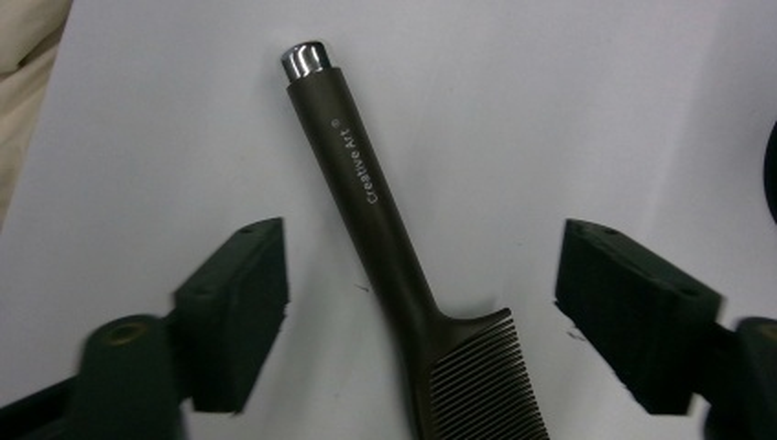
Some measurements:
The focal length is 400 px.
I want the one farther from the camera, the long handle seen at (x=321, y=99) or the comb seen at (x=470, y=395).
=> Between the comb seen at (x=470, y=395) and the long handle seen at (x=321, y=99), the one that lies farther from the camera is the comb.
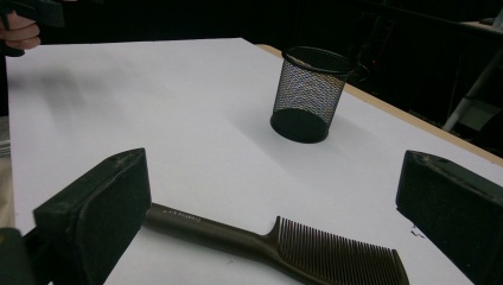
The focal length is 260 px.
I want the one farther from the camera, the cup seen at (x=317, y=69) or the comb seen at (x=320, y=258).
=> Between the comb seen at (x=320, y=258) and the cup seen at (x=317, y=69), the one that lies farther from the camera is the cup.
